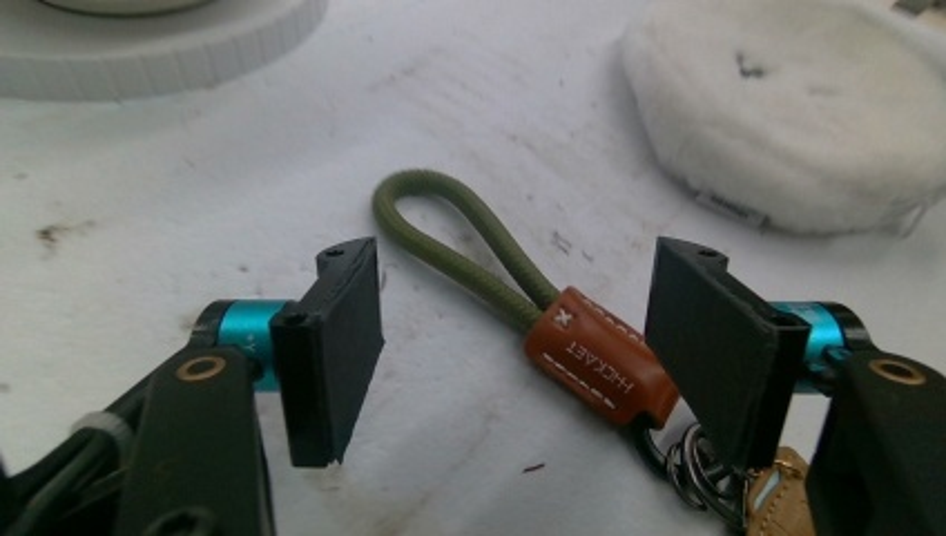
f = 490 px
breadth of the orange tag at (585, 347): 2.2 centimeters
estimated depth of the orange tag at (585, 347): 12.2 centimeters
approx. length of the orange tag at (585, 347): 3.9 centimeters
